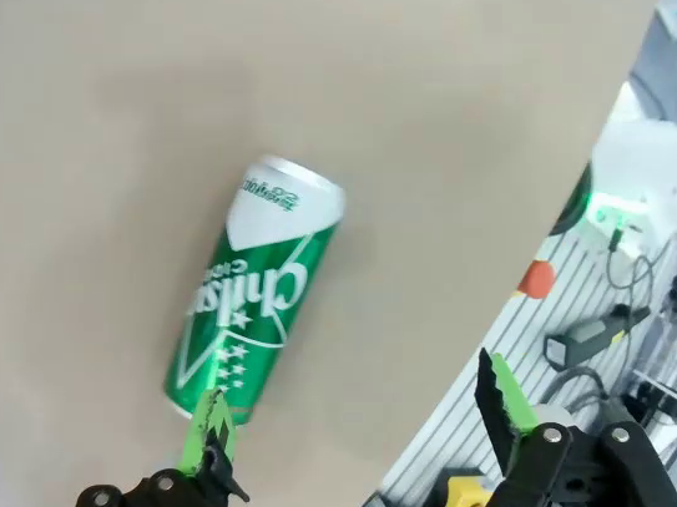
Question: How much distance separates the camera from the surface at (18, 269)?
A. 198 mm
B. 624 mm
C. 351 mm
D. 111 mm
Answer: A

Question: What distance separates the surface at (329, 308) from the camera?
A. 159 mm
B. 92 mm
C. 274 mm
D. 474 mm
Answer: C

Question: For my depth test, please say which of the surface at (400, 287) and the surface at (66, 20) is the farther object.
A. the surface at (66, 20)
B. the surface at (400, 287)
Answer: B

